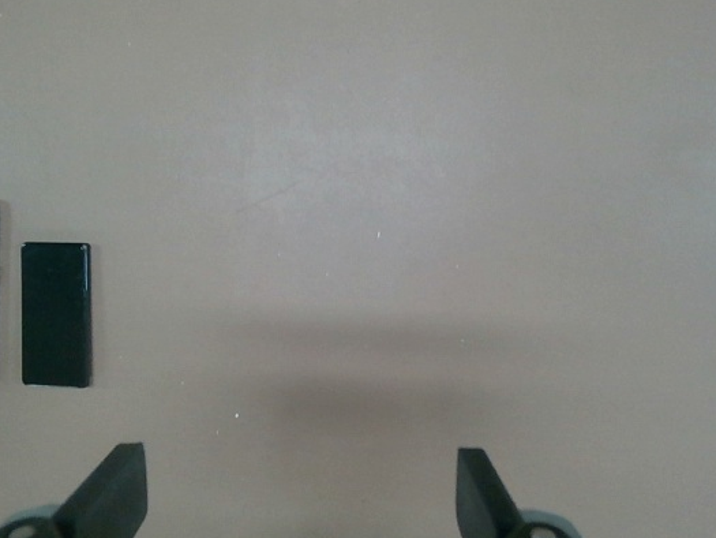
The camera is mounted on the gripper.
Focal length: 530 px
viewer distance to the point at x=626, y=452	585 mm.
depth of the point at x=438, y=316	570 mm.
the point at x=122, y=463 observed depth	134 mm.
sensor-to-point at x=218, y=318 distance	567 mm.
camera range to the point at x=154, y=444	578 mm.
